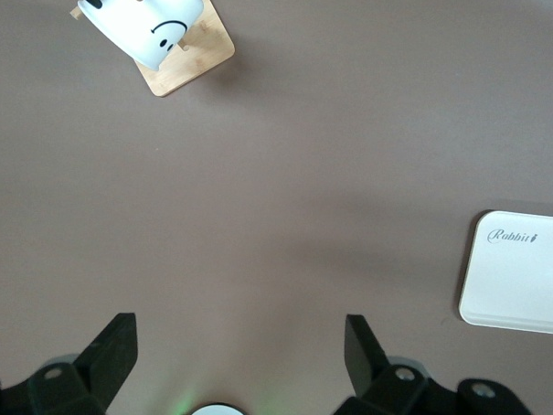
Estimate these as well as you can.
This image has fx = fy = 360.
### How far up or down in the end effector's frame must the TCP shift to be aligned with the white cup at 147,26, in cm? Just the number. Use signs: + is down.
-21.0

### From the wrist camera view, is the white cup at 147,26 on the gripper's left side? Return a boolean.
true

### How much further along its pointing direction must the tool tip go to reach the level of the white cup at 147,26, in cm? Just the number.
18.7

